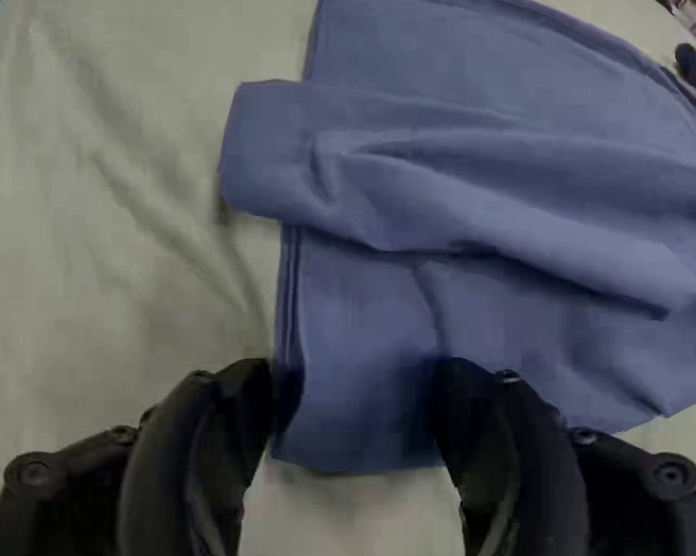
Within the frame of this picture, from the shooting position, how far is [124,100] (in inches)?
4.59

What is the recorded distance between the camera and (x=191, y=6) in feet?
0.437

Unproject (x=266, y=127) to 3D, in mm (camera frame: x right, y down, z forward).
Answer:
(-36, -65, 120)

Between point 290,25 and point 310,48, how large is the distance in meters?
0.027

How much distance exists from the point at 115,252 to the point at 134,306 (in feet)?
0.081

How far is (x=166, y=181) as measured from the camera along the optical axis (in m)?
0.112

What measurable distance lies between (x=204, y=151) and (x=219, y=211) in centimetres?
2.9

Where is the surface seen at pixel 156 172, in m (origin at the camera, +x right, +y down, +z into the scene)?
(-0.084, -0.043, 0.112)

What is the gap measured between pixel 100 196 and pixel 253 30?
12.3 centimetres

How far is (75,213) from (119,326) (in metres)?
0.060

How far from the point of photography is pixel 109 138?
0.113 meters

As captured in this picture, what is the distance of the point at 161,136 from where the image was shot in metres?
0.114

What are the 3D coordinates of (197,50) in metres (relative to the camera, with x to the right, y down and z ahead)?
(-0.085, -0.122, 0.125)

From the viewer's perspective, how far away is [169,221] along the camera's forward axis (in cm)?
11.1

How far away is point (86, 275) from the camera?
103 mm

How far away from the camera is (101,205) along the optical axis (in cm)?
10.8

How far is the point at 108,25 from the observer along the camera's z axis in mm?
127

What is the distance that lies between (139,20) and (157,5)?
20 mm
